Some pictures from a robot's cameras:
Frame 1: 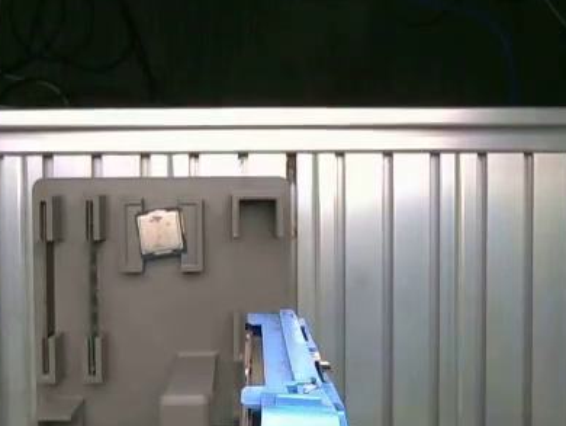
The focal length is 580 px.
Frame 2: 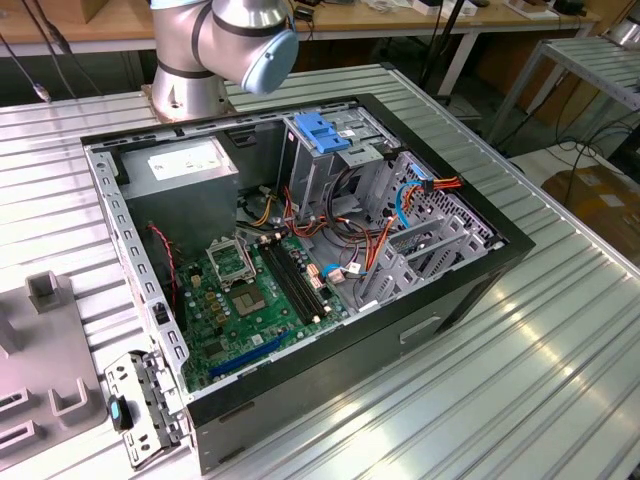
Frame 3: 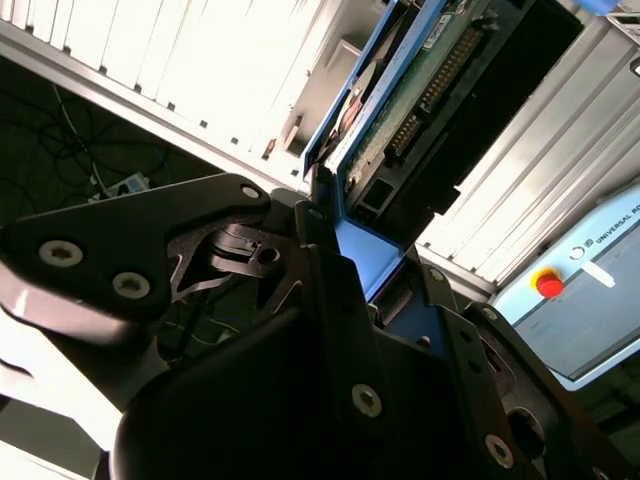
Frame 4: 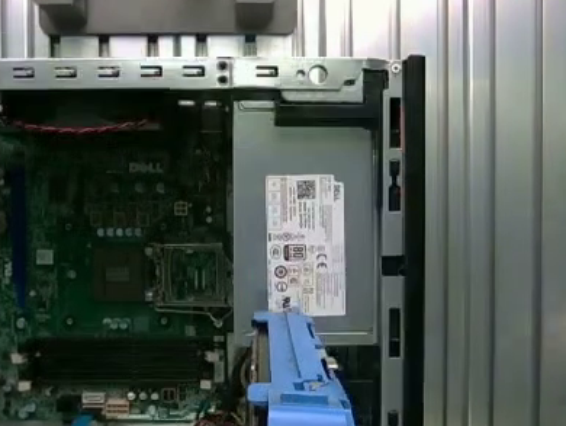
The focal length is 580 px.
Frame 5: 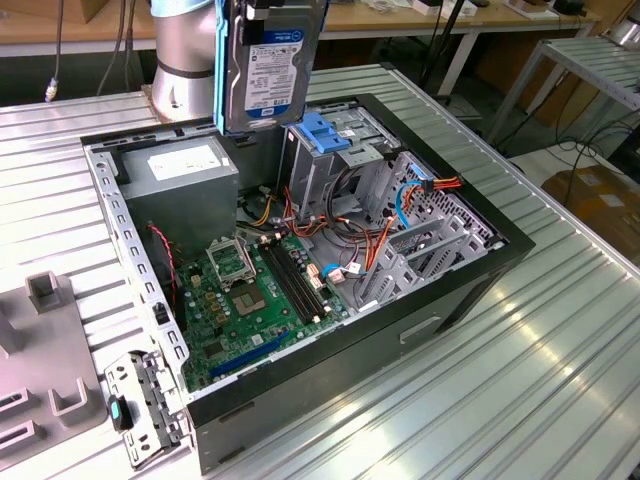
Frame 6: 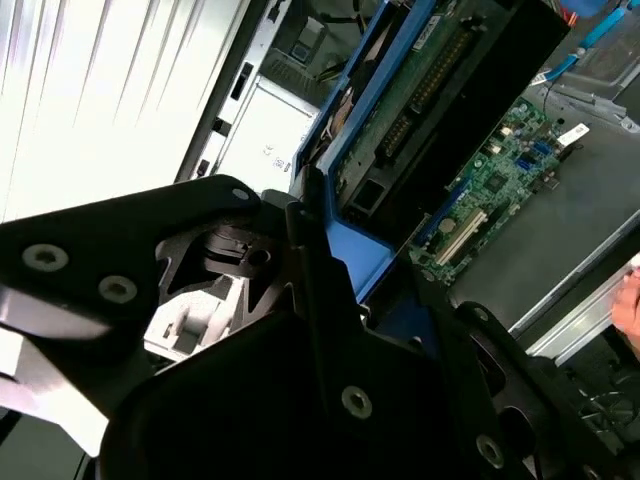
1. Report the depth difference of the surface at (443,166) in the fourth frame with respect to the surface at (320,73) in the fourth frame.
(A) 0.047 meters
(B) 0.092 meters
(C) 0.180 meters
C
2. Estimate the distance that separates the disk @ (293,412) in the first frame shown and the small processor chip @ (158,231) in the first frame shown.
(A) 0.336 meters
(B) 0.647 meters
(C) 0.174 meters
A
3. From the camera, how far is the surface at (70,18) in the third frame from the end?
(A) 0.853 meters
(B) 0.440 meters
B
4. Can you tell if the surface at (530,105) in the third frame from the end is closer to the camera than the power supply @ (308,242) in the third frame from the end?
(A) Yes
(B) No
B
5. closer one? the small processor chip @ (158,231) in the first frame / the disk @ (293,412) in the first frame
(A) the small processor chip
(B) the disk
B
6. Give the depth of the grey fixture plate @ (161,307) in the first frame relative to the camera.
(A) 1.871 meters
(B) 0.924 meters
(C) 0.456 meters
C
